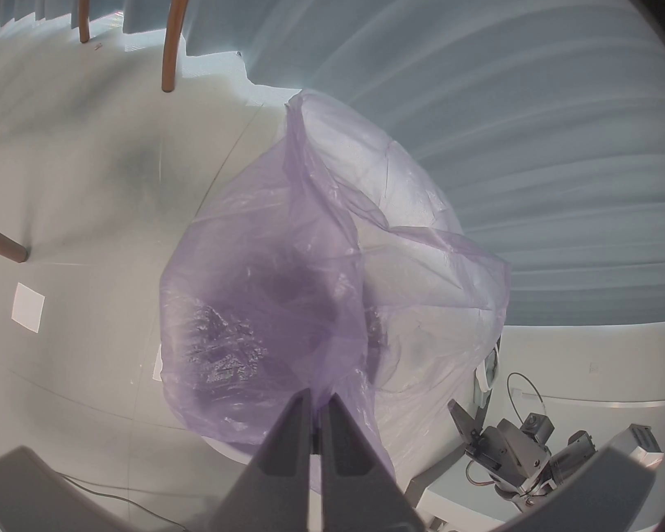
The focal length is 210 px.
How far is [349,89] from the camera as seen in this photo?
396mm

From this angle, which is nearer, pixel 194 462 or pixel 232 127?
pixel 194 462

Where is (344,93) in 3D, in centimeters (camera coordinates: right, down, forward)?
(3.5, -38.9, 40.8)

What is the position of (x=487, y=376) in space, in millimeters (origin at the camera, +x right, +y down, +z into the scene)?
(1280, 855, 1380)

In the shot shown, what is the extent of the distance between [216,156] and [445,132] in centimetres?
51.3

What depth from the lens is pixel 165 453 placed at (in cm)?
22.5

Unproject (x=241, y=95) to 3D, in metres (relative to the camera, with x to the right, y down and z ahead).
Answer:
(-0.206, -0.416, 0.407)

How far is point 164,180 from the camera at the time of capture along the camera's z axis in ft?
0.977

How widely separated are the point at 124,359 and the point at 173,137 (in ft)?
1.356

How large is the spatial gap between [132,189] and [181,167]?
0.321 ft

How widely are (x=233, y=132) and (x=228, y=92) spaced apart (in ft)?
0.404

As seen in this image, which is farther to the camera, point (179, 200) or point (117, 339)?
point (179, 200)

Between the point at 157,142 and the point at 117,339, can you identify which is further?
the point at 157,142

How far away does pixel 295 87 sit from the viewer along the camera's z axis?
46.1 cm

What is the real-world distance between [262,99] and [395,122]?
1.142 feet

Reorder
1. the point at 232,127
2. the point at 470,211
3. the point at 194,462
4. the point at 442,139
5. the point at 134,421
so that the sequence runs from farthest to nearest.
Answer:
the point at 470,211, the point at 442,139, the point at 232,127, the point at 194,462, the point at 134,421

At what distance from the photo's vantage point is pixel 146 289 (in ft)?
0.874

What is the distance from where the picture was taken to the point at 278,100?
0.473 metres

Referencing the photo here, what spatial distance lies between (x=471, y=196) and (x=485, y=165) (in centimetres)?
10.1

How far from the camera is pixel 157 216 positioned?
0.288 m

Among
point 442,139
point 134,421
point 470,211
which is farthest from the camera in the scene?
point 470,211

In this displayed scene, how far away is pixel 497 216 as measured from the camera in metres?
0.630

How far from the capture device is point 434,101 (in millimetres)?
424
